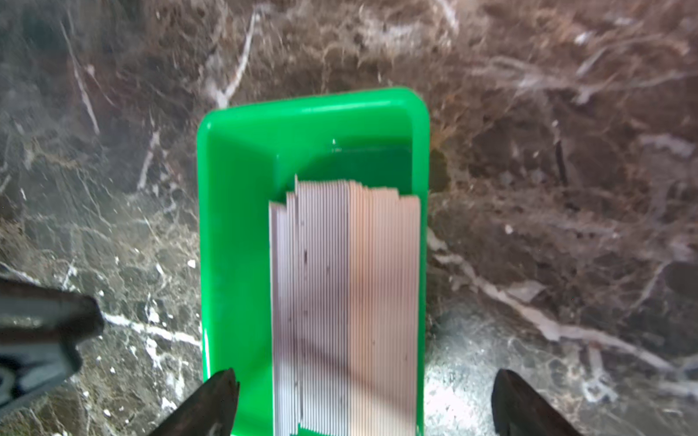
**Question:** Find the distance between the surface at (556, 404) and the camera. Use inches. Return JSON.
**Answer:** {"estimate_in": 4.5}

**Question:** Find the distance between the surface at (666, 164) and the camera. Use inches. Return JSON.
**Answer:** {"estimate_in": 3.9}

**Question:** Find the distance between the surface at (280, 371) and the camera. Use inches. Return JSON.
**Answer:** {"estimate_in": 4.3}

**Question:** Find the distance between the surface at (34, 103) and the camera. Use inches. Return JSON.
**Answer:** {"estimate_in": 9.6}

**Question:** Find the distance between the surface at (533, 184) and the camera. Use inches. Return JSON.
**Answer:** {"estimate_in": 4.5}

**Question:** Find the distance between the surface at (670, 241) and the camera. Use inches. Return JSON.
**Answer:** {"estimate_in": 3.9}

